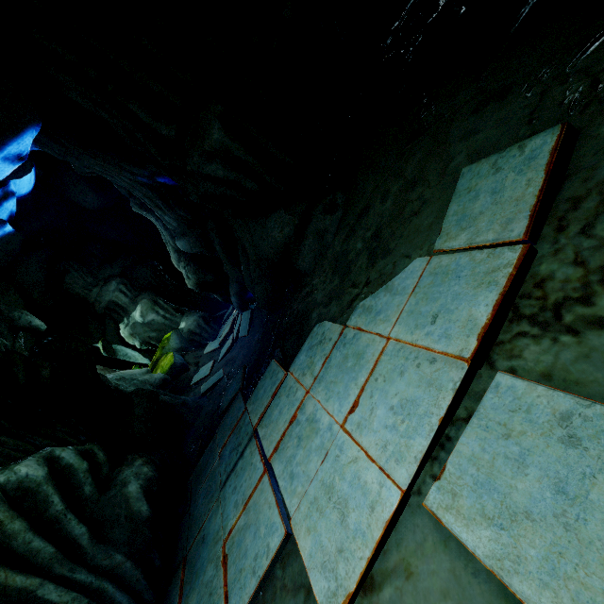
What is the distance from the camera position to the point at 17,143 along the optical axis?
5.48 meters

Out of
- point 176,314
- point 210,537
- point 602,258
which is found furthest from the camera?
point 176,314

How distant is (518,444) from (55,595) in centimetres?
384

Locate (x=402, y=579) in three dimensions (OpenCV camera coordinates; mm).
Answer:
(478, 1322, 1437)

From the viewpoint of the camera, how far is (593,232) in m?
1.62

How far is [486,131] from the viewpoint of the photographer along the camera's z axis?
8.70 ft

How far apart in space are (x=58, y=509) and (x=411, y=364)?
11.9 ft

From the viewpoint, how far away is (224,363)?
9406 mm

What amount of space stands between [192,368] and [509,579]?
1038 centimetres

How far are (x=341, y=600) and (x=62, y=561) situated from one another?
2858 millimetres

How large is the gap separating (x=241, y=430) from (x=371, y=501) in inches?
112

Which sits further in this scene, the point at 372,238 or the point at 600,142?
the point at 372,238

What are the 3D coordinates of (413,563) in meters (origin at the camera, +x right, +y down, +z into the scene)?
(0.53, 1.25, 1.44)

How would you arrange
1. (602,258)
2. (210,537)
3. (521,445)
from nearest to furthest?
1. (521,445)
2. (602,258)
3. (210,537)

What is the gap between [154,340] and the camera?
12.5 m

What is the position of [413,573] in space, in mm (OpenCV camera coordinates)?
(524, 1270, 1414)

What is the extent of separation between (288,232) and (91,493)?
416 centimetres

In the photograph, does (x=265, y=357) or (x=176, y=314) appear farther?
(x=176, y=314)

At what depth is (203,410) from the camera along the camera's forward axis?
7.44m

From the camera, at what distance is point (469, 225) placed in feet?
7.46

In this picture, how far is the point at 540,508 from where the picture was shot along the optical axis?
45.4 inches

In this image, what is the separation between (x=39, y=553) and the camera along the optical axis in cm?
272
